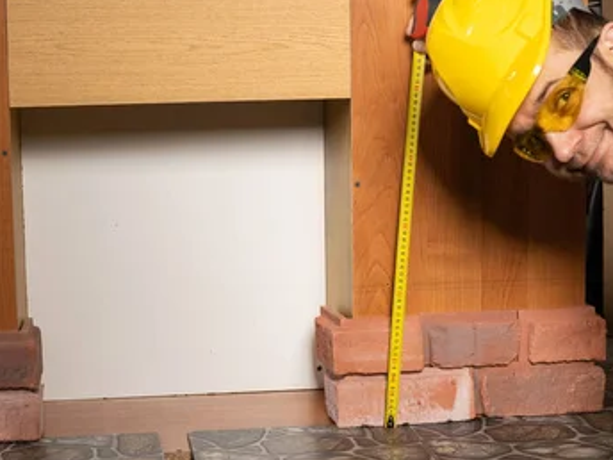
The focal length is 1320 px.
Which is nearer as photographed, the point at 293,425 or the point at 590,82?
the point at 590,82

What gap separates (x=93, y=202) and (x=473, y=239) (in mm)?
941

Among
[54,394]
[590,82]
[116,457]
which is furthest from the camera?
[54,394]

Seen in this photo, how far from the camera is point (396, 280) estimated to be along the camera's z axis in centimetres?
293

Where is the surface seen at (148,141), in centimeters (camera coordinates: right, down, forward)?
(-39, -22, 326)

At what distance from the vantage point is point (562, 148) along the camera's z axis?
215 cm

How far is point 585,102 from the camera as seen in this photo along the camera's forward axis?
83.6 inches

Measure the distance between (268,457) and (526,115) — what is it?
961 millimetres

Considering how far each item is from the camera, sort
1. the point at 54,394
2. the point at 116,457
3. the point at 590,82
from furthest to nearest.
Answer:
the point at 54,394, the point at 116,457, the point at 590,82

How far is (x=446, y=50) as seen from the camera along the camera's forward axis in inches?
88.1

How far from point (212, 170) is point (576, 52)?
1333 millimetres

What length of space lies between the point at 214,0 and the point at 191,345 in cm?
94

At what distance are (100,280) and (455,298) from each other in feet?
2.93

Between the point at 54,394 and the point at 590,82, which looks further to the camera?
the point at 54,394

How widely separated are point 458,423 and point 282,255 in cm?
66

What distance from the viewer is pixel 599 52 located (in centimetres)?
213

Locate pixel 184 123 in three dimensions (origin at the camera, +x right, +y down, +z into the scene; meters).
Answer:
(-0.30, -0.26, 3.27)

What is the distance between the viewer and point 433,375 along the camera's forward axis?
116 inches

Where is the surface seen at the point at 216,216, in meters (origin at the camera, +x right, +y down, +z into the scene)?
(-0.22, -0.03, 3.30)

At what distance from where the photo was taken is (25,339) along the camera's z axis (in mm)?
2832

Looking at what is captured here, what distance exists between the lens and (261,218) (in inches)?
131

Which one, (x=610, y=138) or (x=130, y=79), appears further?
(x=130, y=79)

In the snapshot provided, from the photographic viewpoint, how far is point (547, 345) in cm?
297
